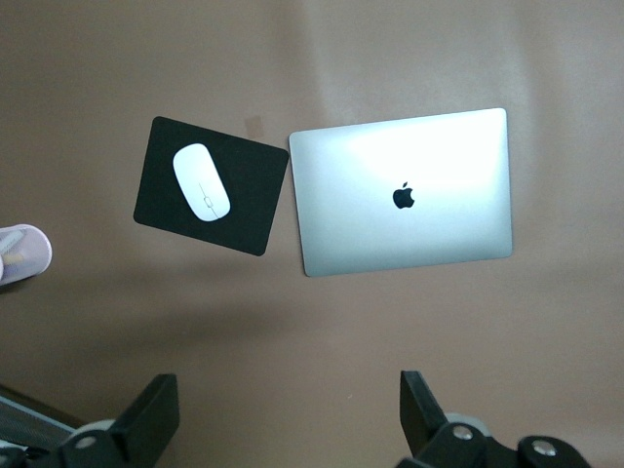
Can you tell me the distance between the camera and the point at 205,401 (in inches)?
23.78

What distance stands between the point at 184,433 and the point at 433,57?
27.09 inches

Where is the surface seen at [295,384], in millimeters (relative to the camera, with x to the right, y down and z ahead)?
(-30, 230, 592)

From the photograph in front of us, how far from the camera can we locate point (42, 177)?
567 mm

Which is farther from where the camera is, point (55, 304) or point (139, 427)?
point (55, 304)

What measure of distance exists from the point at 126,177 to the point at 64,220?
0.397 feet

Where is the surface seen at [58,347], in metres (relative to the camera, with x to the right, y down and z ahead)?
(-0.415, 0.177, 0.605)

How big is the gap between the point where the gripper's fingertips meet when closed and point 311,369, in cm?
44.6

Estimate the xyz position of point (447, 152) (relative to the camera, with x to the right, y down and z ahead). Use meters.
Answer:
(0.184, -0.120, 0.526)

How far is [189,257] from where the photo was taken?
572 millimetres

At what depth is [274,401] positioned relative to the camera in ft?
1.961

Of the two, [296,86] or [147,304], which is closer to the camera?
[296,86]

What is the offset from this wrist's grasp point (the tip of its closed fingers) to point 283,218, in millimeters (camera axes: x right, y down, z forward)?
(-36, -91, 392)

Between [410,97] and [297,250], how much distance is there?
0.880 ft

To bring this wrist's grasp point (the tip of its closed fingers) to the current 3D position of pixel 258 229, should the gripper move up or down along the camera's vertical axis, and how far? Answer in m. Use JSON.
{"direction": "up", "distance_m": 0.075}

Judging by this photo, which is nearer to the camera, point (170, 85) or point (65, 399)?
point (170, 85)

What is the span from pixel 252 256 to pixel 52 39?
16.65 inches

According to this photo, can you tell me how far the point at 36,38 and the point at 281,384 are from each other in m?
0.625

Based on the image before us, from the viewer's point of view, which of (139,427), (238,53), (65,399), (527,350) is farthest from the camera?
(65,399)

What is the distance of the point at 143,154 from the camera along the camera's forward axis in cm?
55.4

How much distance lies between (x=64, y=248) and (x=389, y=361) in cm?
53.1

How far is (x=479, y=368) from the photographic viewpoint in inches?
22.57

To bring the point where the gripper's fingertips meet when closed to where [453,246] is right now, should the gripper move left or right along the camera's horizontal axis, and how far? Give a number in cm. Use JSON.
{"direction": "right", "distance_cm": 21.1}

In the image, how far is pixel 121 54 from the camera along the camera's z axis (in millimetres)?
536

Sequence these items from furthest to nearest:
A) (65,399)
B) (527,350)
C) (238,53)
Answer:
(65,399)
(527,350)
(238,53)

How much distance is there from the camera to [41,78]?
546 mm

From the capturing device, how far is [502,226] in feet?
1.758
